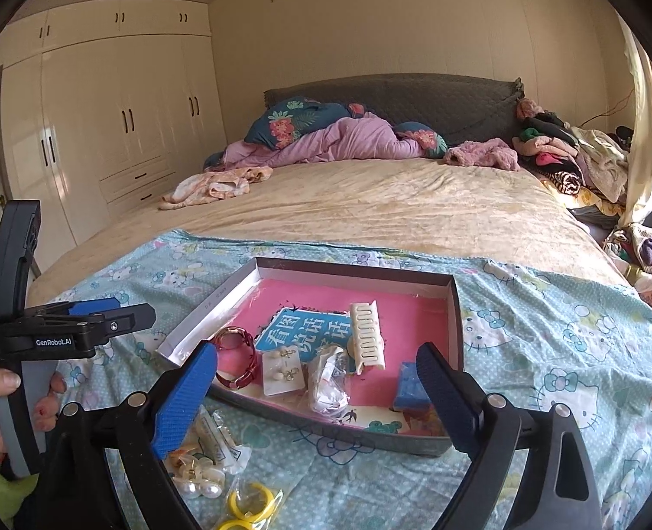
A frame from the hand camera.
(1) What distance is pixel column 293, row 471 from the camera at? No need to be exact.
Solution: 168 millimeters, roughly.
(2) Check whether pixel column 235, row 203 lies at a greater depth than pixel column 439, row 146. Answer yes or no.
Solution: No
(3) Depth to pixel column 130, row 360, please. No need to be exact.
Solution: Somewhere near 261 millimeters.
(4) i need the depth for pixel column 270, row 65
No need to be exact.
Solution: It's roughly 2017 millimeters from the lens.
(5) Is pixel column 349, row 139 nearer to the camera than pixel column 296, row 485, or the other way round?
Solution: Pixel column 296, row 485 is in front.
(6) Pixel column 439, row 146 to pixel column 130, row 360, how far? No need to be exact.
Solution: About 1568 millimeters apart.
